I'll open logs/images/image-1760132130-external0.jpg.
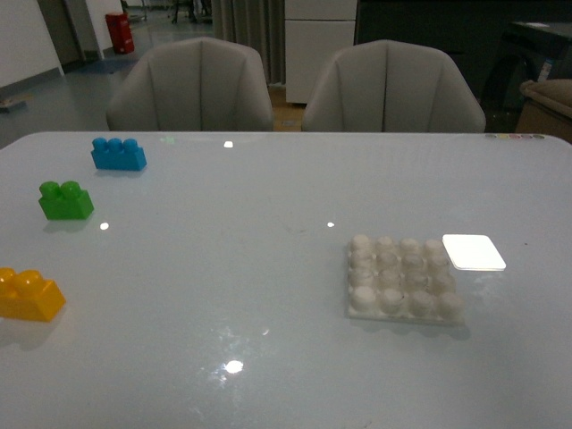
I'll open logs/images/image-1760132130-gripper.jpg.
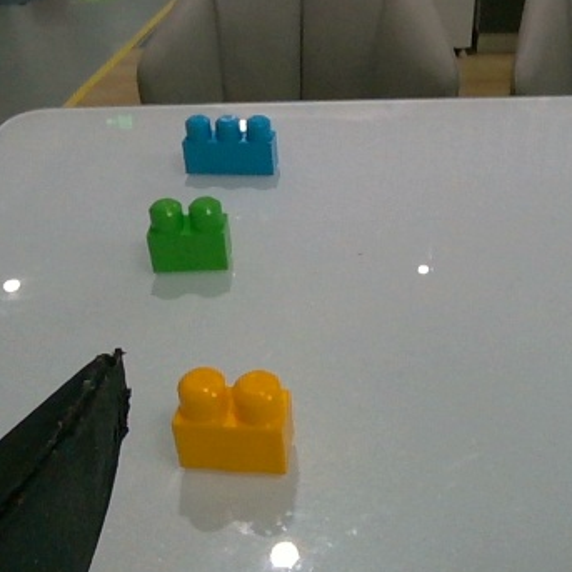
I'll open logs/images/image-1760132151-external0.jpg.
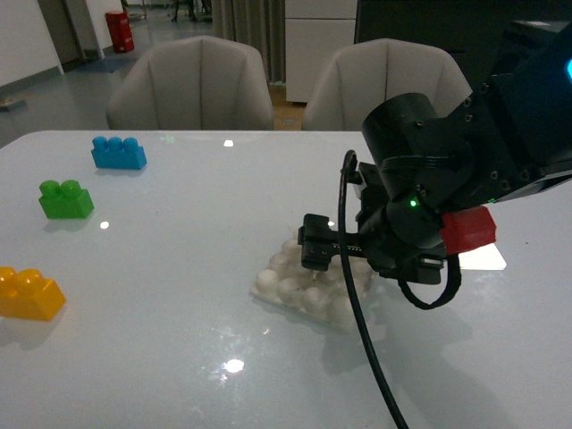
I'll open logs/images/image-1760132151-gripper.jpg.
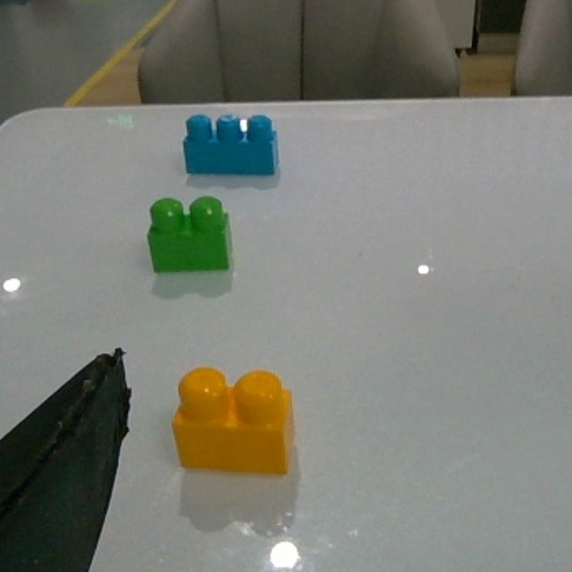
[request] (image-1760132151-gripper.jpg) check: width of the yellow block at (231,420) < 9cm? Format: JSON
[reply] {"value": true}
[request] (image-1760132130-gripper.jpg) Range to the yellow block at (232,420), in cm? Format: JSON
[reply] {"value_cm": 36.9}
